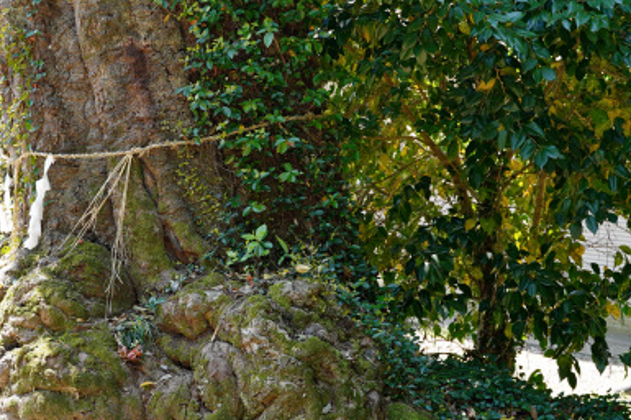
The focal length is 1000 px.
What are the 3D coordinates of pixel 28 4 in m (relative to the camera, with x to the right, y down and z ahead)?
(-1.65, -1.19, 5.63)

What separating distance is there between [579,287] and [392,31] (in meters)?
1.91

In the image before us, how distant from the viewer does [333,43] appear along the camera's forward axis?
551 cm

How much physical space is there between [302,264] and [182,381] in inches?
35.1

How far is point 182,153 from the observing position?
213 inches

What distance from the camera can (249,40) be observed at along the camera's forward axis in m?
5.34

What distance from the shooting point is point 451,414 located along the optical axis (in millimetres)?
5167

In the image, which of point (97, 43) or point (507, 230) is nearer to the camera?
point (97, 43)

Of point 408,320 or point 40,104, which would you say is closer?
point 40,104

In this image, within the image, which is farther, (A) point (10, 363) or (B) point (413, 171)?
(B) point (413, 171)

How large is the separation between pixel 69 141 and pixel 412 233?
2.15m

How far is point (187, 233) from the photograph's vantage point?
5.30m

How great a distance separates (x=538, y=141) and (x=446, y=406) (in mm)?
1474

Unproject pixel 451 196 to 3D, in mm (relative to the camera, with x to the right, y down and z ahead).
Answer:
(889, -93, 6605)

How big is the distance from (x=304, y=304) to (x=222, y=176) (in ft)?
3.31

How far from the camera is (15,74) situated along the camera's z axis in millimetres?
5742

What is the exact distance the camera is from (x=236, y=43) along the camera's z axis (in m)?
5.22

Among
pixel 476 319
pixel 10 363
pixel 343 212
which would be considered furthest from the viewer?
pixel 476 319

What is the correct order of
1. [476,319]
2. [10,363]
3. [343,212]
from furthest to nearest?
[476,319]
[343,212]
[10,363]

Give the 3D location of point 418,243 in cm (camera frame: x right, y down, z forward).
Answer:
(60, 20, 590)

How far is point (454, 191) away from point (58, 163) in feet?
8.13

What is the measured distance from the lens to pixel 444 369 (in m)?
5.90

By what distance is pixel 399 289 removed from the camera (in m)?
5.79
